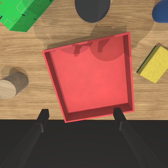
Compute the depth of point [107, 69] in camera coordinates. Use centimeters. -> 34.0cm
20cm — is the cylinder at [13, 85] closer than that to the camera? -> No
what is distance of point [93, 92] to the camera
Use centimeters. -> 36.8cm
